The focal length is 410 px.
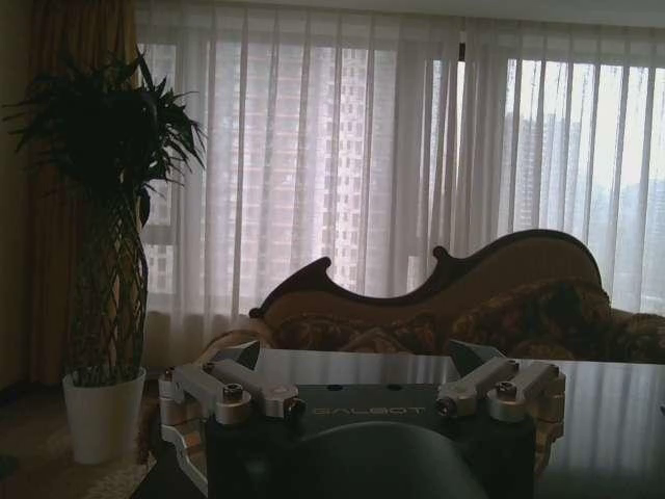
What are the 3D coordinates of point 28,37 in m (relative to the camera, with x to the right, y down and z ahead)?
(-1.663, -1.188, 2.224)

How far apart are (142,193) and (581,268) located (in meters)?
2.06

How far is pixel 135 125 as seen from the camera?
5.433 feet

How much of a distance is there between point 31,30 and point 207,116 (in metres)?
1.00

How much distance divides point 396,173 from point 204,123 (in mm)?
1194

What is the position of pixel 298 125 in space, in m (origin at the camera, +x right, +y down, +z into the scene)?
(-0.209, -0.785, 2.468)

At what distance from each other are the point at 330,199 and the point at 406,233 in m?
0.51

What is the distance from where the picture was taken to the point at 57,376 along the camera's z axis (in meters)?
2.32

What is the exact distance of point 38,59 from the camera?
2.24 metres

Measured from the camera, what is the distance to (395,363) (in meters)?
0.66

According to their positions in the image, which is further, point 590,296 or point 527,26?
point 527,26

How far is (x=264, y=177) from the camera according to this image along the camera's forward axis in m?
2.48

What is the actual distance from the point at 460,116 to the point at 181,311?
210.1cm

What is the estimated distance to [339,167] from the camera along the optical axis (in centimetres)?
249.1

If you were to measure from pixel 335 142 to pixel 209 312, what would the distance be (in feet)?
4.21

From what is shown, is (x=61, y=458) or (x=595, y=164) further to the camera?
(x=595, y=164)

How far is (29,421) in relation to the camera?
204.9cm

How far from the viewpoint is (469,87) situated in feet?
8.26

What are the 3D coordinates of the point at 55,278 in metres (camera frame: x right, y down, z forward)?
(-1.559, 0.127, 2.284)

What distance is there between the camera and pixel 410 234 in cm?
252.8
